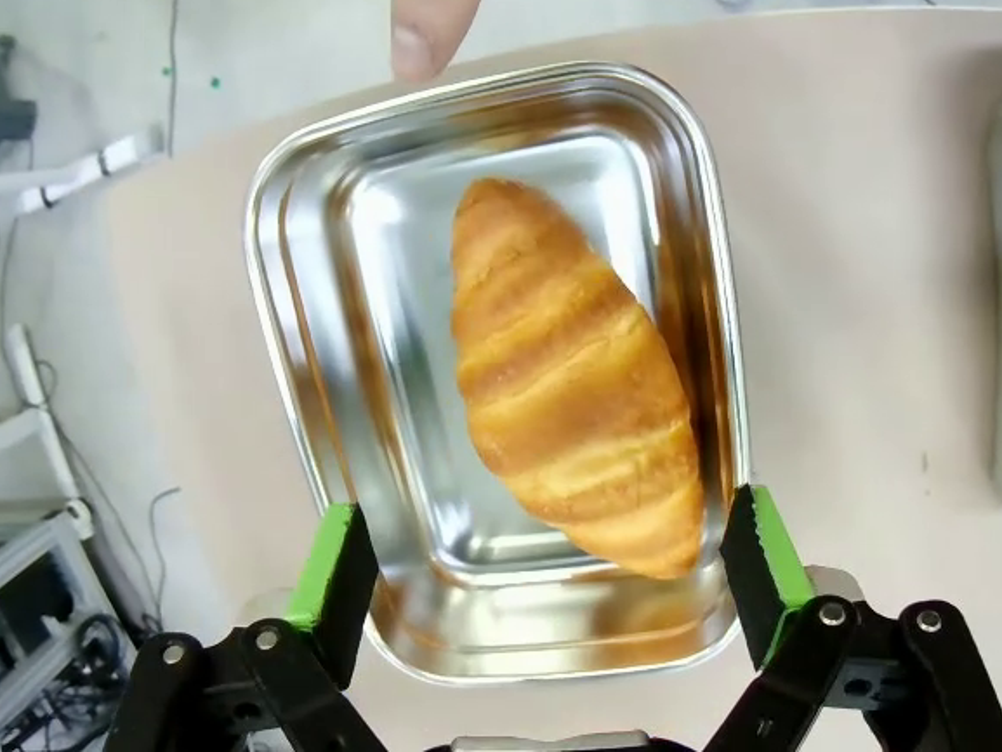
[request] Tell me how far into the scene the bread at [566, 379] sits, measured from the camera. (Unit: mm) A rough figure will do. Say it as you would aloud.
[reply] one hundred seventy-four millimetres
[request] Could you tell me the width of the bread at [566, 379], in mm? A rough figure will do. Say it as you would aloud.
[reply] sixty-three millimetres
[request] I'm curious how long the bread at [566, 379] is. (Unit: mm) A rough figure will do. Say it as you would aloud.
[reply] one hundred fourteen millimetres
